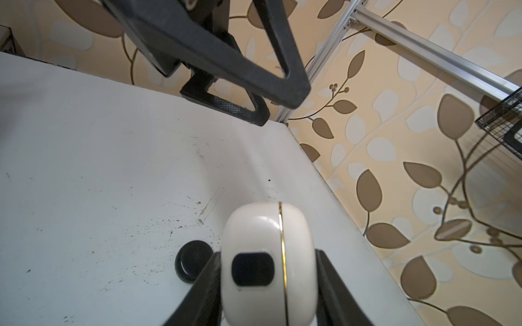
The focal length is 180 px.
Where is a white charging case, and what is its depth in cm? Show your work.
Position in the image: (262, 223)
Edges: (220, 264), (316, 263)
Size in pixels = sqrt((316 - 220)^2 + (264 - 263)^2) = 96 px
True size: about 4.3 cm
Distance = focal length * true size / size in pixels = 180 * 4.3 / 96 = 8.1 cm
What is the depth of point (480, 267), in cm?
38.4
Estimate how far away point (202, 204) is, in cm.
31.5
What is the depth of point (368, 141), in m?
0.558
